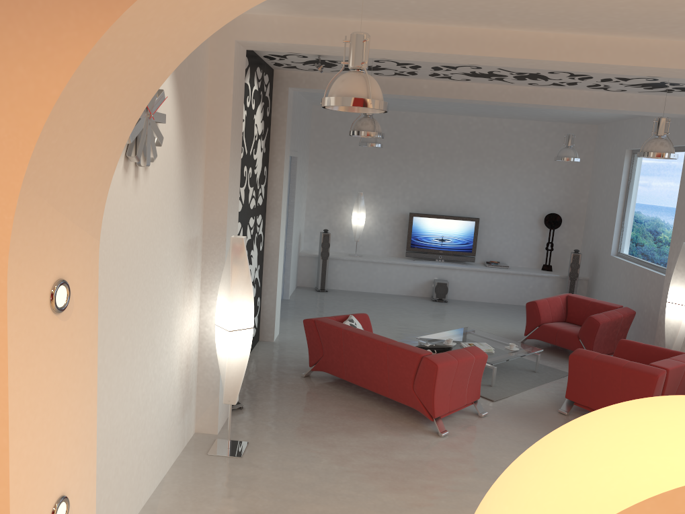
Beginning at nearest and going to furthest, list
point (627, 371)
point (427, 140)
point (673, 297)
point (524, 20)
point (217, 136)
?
point (524, 20)
point (217, 136)
point (627, 371)
point (673, 297)
point (427, 140)

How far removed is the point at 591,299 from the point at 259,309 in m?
4.80

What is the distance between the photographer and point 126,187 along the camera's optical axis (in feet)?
11.0

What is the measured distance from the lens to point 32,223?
5.17 feet

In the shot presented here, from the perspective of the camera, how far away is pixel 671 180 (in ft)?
28.2

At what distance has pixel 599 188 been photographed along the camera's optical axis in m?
11.0

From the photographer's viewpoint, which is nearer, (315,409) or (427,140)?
(315,409)

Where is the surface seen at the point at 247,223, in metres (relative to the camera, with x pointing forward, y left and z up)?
(6.65, 1.06, 0.37)

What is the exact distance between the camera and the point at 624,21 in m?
4.08

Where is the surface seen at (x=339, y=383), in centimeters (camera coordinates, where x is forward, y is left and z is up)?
(663, 3, -140)

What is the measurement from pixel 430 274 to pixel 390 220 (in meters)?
1.39

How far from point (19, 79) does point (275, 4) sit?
3205mm

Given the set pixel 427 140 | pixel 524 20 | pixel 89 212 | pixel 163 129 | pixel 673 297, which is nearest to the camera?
pixel 89 212

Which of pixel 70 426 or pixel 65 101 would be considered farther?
pixel 70 426

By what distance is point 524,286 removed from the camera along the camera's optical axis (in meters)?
11.3

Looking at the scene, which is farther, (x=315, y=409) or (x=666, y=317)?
(x=666, y=317)

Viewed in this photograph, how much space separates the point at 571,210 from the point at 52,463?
1133 cm

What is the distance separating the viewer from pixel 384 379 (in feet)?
19.2

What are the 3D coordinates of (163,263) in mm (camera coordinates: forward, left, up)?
(4058, 1222, -44)

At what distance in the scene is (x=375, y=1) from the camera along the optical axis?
404 centimetres

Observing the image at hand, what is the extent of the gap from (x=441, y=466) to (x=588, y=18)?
3566mm

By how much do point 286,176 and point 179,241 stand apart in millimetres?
3616

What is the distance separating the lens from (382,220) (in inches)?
470
